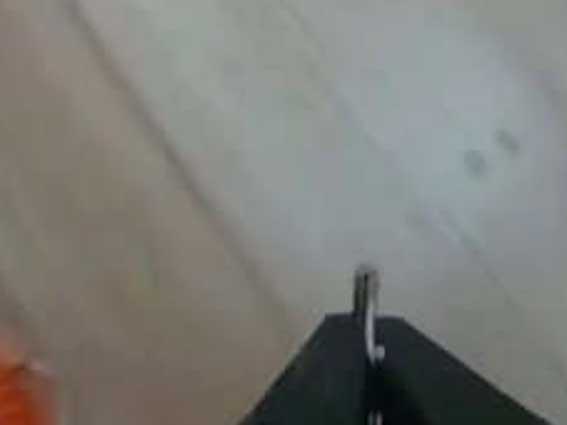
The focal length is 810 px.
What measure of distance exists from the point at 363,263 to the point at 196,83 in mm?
40

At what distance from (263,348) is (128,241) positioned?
0.091ft

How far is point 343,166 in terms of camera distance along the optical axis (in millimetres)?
128

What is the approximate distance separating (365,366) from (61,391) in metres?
0.06

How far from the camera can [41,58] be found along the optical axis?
0.14 metres

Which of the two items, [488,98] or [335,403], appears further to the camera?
[488,98]

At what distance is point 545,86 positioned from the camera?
12.6cm

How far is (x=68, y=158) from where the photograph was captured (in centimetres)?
13.4

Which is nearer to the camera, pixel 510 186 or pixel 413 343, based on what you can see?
pixel 413 343

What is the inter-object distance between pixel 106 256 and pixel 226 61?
37 millimetres

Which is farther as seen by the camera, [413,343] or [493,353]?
[493,353]

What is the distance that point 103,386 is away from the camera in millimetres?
127

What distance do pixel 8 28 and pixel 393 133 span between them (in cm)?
6.8

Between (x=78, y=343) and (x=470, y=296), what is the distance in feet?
0.20

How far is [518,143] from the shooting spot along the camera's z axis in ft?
0.41

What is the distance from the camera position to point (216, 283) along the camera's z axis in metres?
0.13

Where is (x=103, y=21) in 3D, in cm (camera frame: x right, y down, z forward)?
(-3.0, -3.2, 13.7)

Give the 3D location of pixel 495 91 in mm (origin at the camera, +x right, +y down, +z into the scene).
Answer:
(33, -19, 127)

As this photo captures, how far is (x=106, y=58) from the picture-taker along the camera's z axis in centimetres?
13.6

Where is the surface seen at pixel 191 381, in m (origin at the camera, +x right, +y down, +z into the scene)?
(-0.014, 0.026, 0.126)

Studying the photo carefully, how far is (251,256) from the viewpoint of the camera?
0.419 ft
